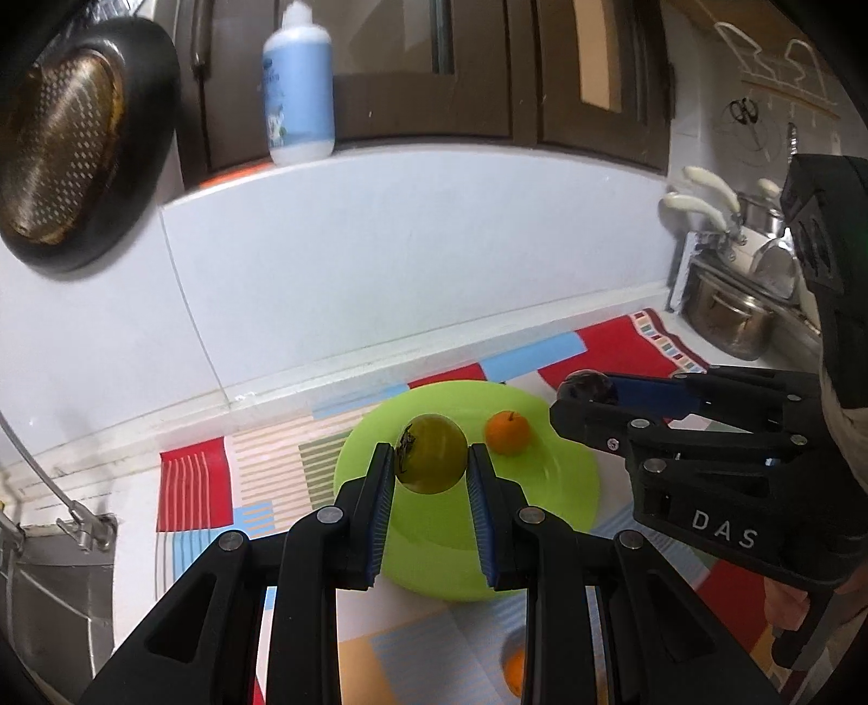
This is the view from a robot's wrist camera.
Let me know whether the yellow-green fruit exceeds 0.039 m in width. No
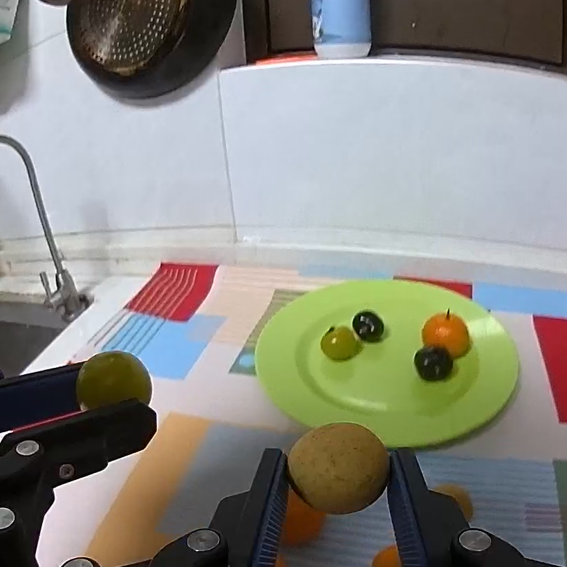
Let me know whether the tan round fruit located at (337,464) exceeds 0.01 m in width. Yes
